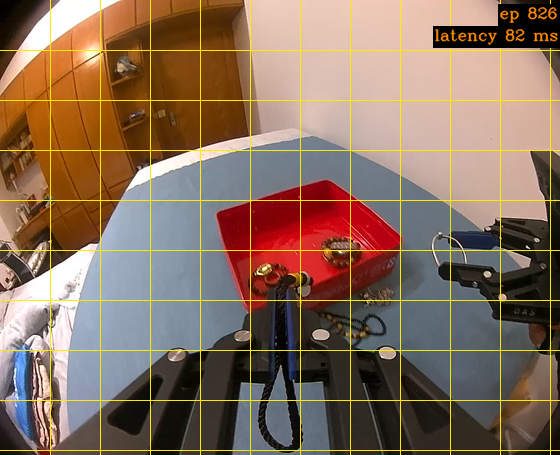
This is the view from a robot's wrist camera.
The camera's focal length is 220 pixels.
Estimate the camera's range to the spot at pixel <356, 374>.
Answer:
5.3 cm.
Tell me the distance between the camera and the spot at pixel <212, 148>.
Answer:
102.8 cm.
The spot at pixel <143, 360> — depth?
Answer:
23.5 cm.
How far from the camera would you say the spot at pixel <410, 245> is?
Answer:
36.1 cm.
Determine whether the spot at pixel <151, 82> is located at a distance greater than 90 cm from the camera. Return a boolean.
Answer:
True
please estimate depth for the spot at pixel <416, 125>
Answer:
51.1 cm.
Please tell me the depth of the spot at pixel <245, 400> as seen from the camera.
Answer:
19.8 cm.
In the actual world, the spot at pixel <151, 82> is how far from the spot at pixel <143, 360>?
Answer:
260.9 cm.
